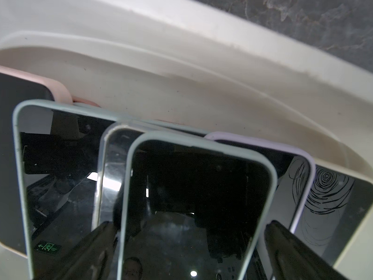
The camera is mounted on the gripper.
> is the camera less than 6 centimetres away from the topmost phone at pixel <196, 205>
No.
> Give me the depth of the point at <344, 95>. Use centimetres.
About 5.9 centimetres from the camera.
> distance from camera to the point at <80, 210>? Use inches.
4.3 inches or so.
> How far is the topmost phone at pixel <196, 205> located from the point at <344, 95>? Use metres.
I get 0.083 metres.
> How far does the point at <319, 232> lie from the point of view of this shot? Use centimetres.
The camera is 11.6 centimetres from the point at <319, 232>.
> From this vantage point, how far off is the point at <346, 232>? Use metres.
Roughly 0.116 metres.
